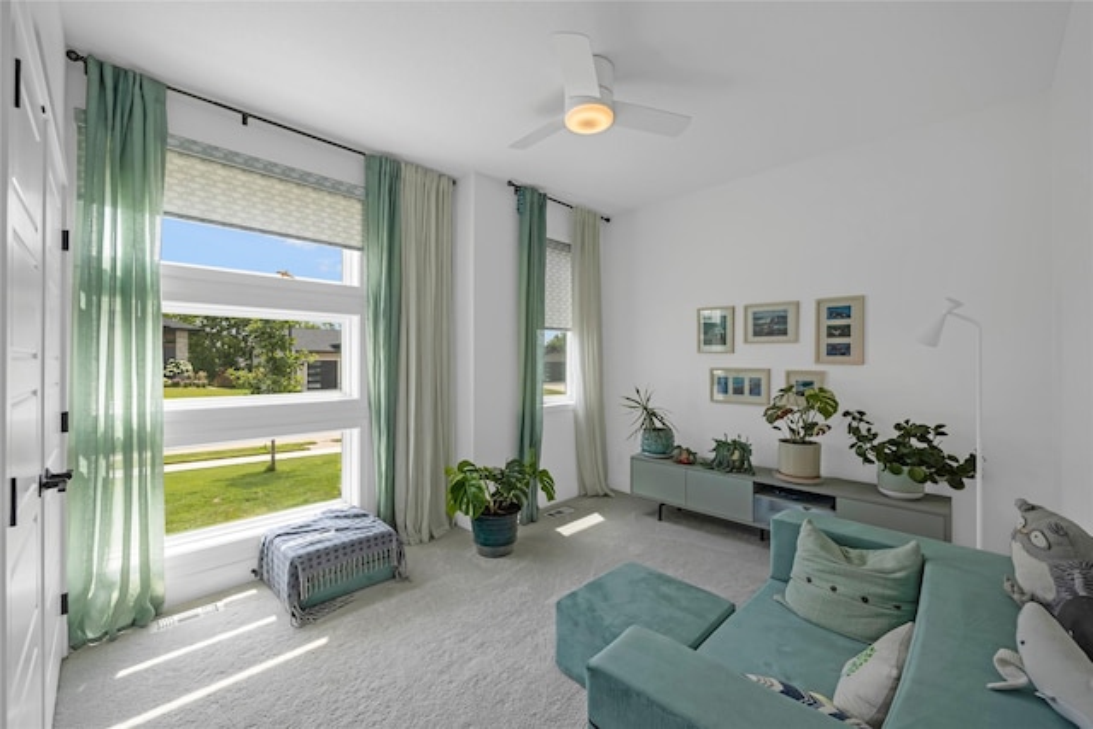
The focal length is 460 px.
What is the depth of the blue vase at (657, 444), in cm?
390.4
